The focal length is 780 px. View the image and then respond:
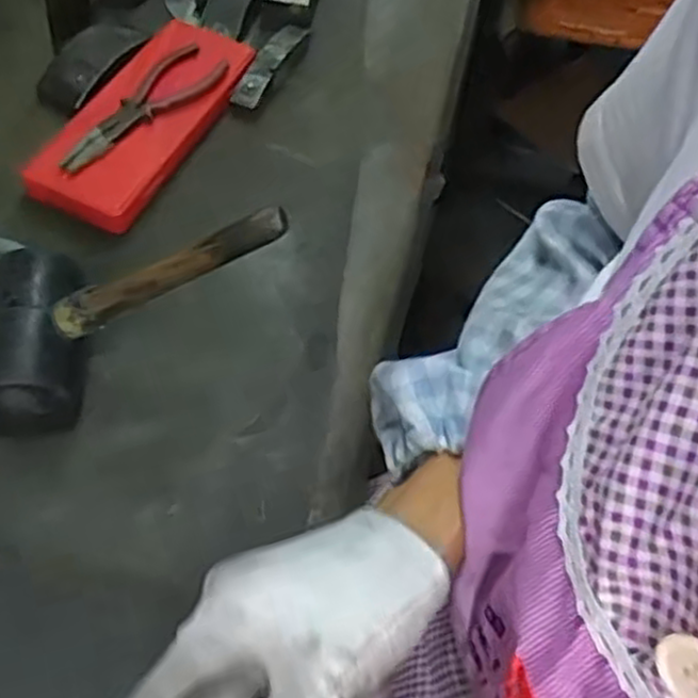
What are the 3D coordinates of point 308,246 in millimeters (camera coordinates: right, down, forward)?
(-34, -86, 654)

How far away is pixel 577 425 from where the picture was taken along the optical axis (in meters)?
0.258

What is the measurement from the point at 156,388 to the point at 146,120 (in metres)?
0.251

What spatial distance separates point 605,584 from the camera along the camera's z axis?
22.5 cm

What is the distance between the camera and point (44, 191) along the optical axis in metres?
0.619

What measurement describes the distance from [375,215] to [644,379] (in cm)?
44.5

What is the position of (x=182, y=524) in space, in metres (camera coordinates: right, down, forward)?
(-0.108, 0.113, 0.507)

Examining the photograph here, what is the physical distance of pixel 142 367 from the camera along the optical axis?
22.23 inches

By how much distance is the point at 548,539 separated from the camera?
251 mm

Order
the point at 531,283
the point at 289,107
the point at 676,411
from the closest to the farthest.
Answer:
the point at 676,411, the point at 531,283, the point at 289,107

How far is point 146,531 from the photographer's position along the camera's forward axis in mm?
498

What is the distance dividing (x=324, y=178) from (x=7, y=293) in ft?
1.059

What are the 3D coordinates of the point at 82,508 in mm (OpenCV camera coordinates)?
(-169, 101, 493)

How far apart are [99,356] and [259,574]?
319 mm

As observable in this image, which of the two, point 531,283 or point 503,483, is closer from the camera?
point 503,483

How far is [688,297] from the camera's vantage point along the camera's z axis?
23.1 centimetres

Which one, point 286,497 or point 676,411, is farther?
point 286,497

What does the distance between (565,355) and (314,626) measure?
12.3 centimetres

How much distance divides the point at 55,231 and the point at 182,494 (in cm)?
26.5

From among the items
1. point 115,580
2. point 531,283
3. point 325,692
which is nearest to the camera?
point 325,692

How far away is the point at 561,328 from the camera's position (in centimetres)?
27.0

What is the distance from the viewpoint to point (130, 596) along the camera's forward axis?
475mm

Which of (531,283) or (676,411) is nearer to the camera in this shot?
(676,411)
